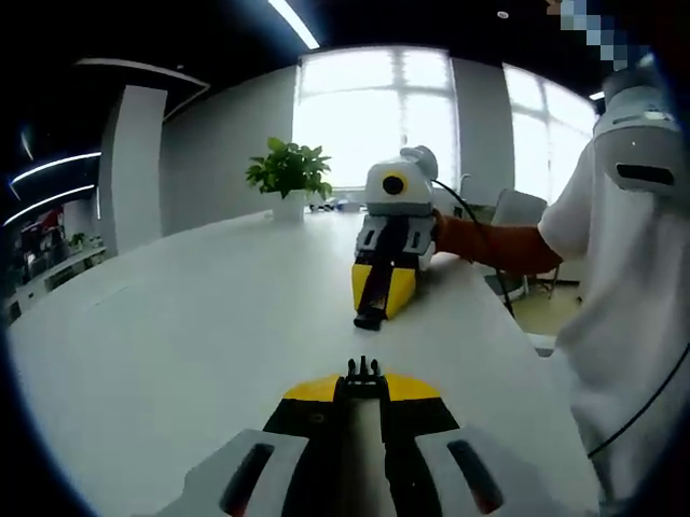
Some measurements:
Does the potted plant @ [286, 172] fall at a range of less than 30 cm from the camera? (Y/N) N
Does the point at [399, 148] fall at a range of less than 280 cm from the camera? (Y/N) Y
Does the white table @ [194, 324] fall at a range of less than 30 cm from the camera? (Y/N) Y
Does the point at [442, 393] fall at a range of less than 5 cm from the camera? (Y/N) N
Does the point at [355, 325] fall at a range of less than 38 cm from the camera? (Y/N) Y
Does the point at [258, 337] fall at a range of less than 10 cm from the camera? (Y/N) N
